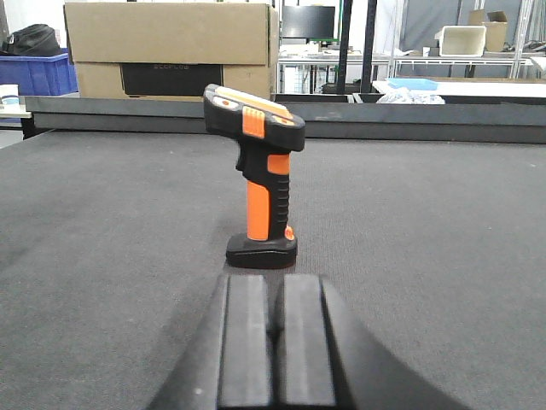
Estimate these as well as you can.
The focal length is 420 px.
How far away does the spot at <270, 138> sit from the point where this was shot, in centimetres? 39.5 centimeters.
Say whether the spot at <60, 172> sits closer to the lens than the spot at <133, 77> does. Yes.
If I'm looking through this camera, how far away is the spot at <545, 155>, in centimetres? 85.2 centimeters.
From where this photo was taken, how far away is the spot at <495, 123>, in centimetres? 93.9 centimeters.
